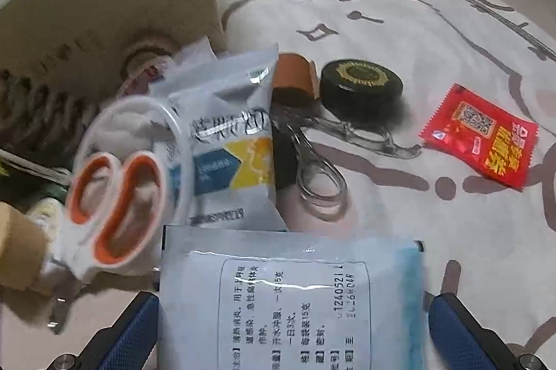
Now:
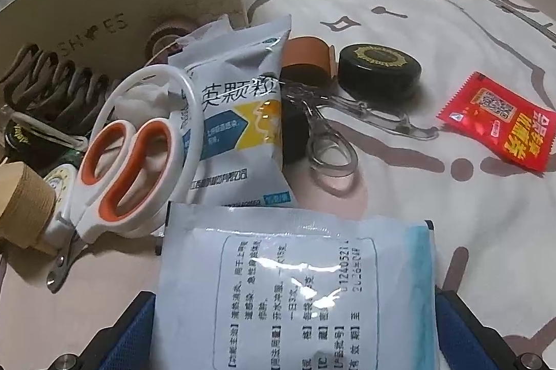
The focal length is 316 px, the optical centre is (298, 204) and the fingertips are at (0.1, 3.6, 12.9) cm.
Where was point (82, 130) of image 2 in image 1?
[63, 160]
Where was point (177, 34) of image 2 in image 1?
[154, 53]
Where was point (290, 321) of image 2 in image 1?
[289, 346]
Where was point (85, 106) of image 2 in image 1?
[64, 134]
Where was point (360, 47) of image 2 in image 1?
[342, 63]
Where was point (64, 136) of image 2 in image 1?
[46, 170]
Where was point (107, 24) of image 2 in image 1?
[79, 42]
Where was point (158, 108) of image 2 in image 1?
[141, 138]
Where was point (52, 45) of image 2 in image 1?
[25, 67]
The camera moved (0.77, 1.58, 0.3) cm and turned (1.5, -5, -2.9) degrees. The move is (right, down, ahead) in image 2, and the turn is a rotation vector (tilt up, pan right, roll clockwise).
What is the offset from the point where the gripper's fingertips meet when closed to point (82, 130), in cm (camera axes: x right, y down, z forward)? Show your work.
Match in image 1: (63, 160)
Lens distortion: too large to triangulate
Estimated depth ≈ 14.6 cm
Right of the camera ≈ -12.3 cm
Down from the camera ≈ -4.3 cm
From the fingertips = (right, down, depth) − fingertips = (-12.3, -4.3, 14.6) − (0.1, 3.6, 12.9) = (-12.4, -7.9, 1.7) cm
Would the fingertips close on that exact spot? no
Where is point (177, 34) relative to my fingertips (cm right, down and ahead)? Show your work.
Match in image 1: (154, 53)
Lens distortion: too large to triangulate
Estimated depth ≈ 17.9 cm
Right of the camera ≈ -8.1 cm
Down from the camera ≈ -11.4 cm
From the fingertips = (right, down, depth) − fingertips = (-8.1, -11.4, 17.9) − (0.1, 3.6, 12.9) = (-8.2, -15.0, 5.0) cm
Would the fingertips close on that exact spot? no
